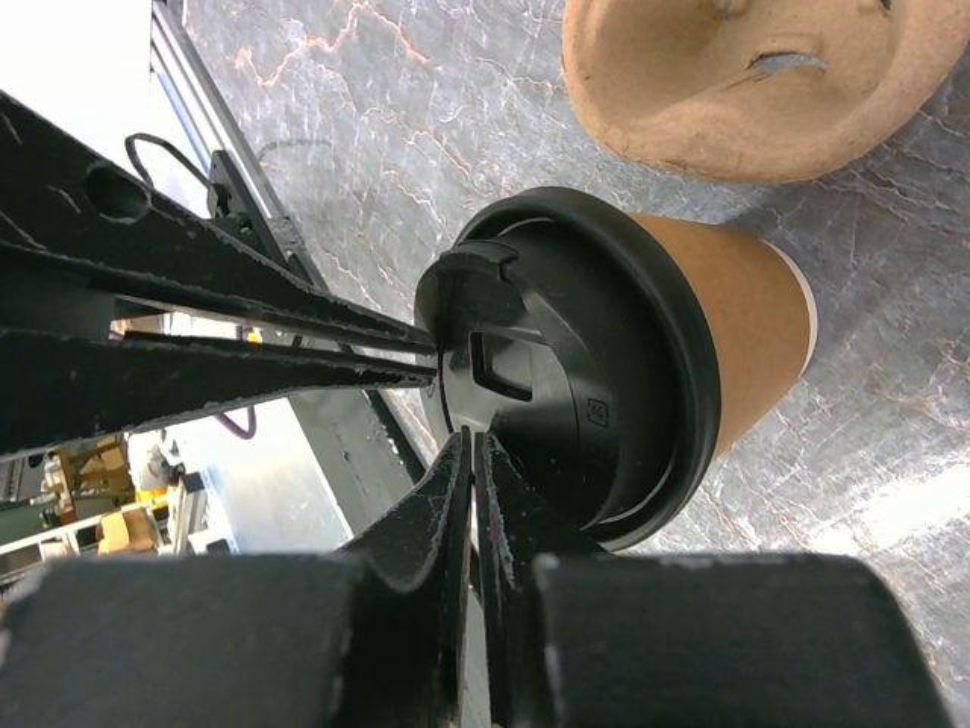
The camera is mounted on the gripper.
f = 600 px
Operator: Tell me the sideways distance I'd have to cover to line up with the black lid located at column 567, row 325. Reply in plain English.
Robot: My estimate is 1.8 centimeters to the right.
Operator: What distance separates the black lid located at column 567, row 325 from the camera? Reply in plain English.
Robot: 10.9 centimeters from the camera.
